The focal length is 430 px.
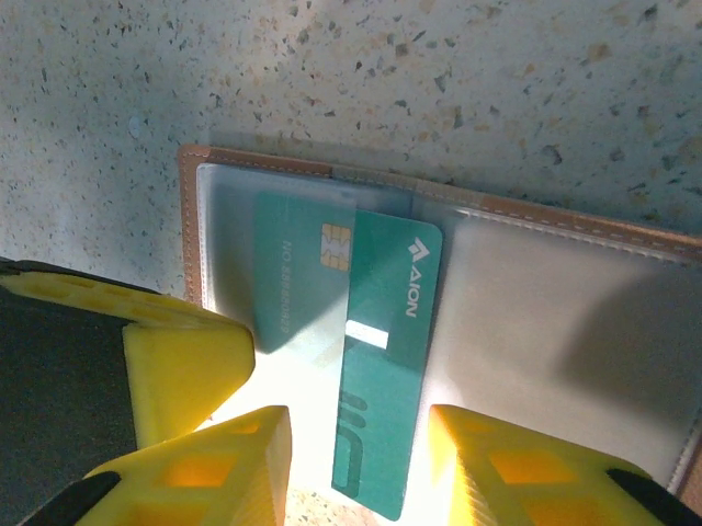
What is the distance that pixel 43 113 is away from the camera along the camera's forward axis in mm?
191

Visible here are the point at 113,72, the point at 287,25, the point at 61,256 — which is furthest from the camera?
the point at 61,256

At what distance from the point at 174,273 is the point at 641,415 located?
0.154m

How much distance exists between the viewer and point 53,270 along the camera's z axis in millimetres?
129

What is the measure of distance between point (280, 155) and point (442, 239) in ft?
0.184

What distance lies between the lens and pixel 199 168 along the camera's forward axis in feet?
0.464

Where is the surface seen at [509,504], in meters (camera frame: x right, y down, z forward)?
(0.020, 0.031, 0.055)

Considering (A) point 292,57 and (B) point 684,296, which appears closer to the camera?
(B) point 684,296

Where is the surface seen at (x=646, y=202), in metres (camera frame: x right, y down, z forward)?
(0.056, -0.012, 0.081)

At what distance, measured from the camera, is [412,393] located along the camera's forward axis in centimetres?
11.1

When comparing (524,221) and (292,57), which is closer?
(524,221)

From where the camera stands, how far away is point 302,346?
12.9 cm

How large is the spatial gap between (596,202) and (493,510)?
0.062 meters

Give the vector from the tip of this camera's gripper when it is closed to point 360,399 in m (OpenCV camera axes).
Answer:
(0.001, 0.002, 0.028)

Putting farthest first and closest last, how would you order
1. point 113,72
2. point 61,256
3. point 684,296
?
point 61,256
point 113,72
point 684,296

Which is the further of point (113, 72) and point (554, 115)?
point (113, 72)

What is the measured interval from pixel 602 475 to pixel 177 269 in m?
0.151

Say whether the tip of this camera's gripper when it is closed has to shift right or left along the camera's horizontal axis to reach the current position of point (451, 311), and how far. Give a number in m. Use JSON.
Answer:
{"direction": "right", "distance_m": 0.022}

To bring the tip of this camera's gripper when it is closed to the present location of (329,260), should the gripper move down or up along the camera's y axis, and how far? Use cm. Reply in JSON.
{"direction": "up", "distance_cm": 3.7}

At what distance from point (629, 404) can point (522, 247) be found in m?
0.039

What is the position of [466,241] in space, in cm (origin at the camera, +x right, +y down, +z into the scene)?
(2.5, -0.6, 9.5)

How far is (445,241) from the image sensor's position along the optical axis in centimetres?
9.7

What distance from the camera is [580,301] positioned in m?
0.087

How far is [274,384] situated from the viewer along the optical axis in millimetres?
140

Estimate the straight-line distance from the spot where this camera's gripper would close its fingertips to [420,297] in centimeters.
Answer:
3.3

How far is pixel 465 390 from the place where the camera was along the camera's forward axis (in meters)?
0.104

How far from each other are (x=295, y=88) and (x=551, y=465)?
0.345 ft
